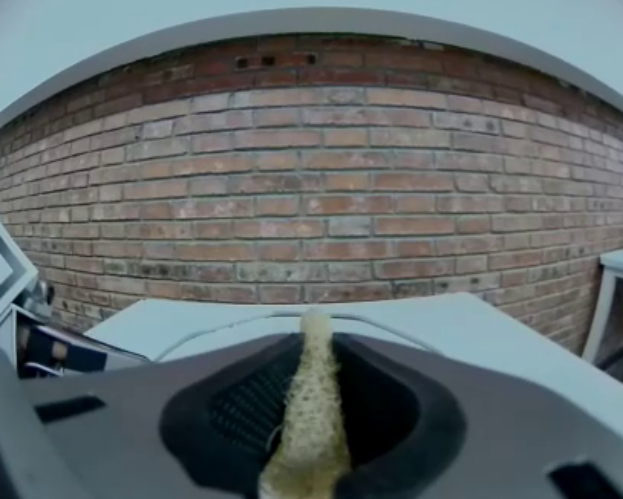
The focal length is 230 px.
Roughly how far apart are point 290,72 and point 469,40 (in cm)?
51.7

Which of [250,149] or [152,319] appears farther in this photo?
[250,149]

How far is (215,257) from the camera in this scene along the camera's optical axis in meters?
0.61

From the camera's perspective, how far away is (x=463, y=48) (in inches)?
18.36

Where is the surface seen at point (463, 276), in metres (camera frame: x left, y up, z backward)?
(-0.442, -0.089, -0.607)

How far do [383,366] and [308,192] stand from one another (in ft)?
1.75

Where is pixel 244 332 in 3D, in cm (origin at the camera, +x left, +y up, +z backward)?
(12.1, -15.2, -40.7)

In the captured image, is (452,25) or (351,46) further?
(351,46)

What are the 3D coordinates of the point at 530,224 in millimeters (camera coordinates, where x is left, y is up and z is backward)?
(-709, 59, -575)

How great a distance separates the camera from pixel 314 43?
490 millimetres

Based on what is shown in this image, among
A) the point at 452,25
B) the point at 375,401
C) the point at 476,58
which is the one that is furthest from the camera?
the point at 476,58

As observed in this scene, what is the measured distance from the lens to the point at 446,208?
1.879 ft

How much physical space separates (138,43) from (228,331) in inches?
29.89

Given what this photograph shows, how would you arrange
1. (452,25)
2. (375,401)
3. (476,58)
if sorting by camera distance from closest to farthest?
(375,401)
(452,25)
(476,58)

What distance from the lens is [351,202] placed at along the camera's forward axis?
57.5 cm

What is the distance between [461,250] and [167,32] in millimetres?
995

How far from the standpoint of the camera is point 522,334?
1.011ft

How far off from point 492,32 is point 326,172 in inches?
23.73

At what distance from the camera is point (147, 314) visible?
17.32 inches

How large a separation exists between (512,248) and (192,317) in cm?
89.4

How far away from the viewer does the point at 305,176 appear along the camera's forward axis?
565mm

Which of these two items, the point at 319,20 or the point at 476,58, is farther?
the point at 476,58

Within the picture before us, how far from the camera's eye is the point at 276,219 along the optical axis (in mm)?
587
